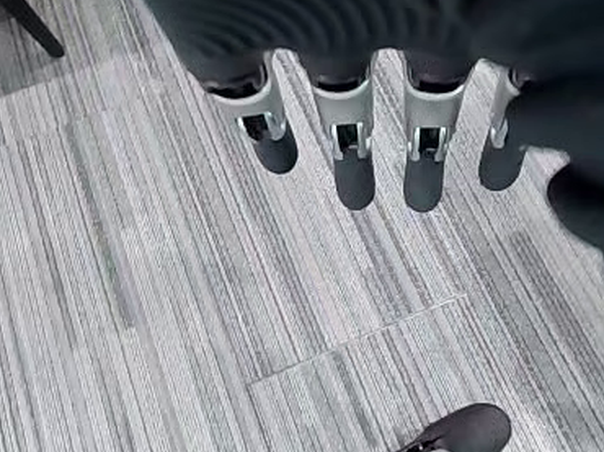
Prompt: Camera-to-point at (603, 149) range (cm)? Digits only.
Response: 5.1

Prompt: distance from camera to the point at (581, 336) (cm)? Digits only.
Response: 58.2

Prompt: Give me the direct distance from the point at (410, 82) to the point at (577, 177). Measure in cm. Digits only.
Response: 7.5

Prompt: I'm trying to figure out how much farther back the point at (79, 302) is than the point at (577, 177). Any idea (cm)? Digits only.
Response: 63.8

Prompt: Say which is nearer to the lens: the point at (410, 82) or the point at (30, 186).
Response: point at (410, 82)

